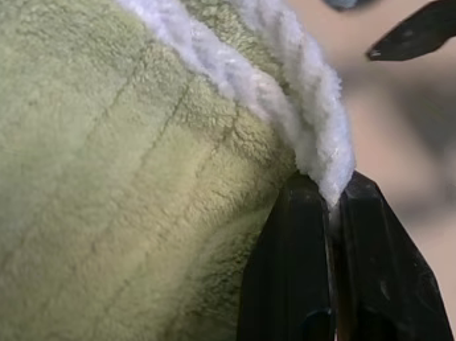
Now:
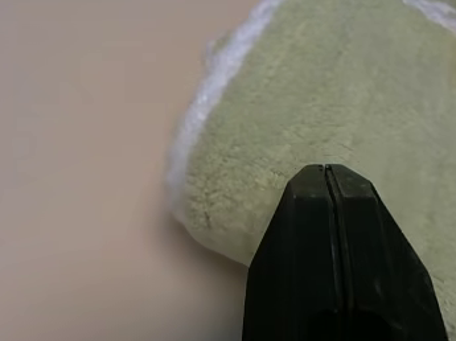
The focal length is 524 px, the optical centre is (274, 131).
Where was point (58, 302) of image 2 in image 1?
out of view
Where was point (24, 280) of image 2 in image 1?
out of view
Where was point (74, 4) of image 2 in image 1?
out of view
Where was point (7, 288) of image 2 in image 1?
out of view
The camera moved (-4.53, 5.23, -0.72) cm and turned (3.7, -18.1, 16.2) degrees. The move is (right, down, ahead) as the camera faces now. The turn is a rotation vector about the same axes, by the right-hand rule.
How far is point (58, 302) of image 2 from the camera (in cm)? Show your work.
Match in image 1: out of view, so can't triangulate
Estimated depth ≈ 15.9 cm
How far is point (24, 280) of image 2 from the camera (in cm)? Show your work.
Match in image 1: out of view, so can't triangulate
Estimated depth ≈ 16.3 cm
